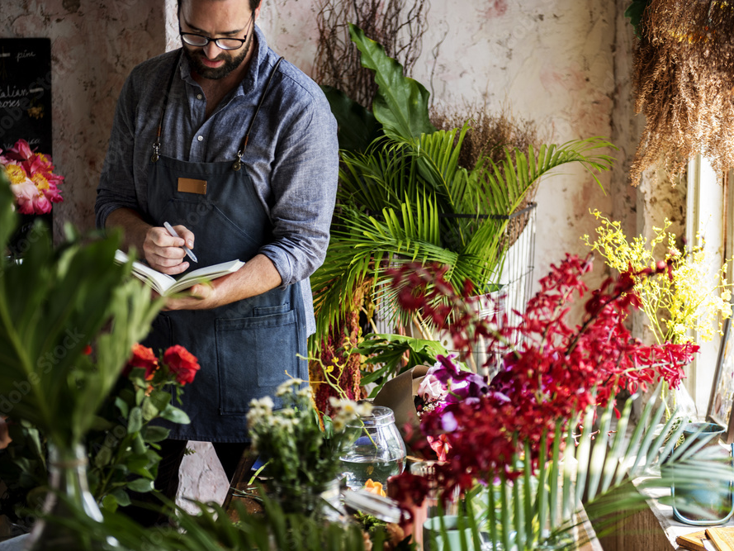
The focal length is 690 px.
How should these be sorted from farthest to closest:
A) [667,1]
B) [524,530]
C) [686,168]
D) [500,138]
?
[500,138] > [686,168] > [667,1] > [524,530]

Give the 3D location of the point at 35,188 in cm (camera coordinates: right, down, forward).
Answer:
(-84, -22, 171)

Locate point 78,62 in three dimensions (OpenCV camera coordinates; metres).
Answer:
(-1.08, -0.79, 2.53)

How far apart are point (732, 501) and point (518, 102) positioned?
1.66 m

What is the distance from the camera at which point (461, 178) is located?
7.42 ft

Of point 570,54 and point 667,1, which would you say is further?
point 570,54

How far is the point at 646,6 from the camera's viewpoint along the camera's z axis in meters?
1.93

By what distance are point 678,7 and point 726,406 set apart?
0.99 metres

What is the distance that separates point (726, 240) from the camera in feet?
6.77

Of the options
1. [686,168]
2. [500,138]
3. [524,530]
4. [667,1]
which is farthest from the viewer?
[500,138]

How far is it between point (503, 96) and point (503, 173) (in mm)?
317

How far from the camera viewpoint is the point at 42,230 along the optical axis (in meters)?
0.53

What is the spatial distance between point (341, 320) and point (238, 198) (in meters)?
0.85

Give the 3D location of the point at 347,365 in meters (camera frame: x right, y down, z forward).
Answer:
(-0.07, 0.31, 2.36)

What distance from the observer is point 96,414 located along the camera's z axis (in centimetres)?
81

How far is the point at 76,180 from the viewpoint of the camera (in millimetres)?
2596

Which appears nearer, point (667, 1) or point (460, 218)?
point (667, 1)

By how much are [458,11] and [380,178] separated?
84cm

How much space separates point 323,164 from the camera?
170 centimetres

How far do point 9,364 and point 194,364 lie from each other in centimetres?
32

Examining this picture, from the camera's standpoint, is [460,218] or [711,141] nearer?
[711,141]

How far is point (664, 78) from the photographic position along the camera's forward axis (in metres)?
1.82

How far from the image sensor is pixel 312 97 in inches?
67.9
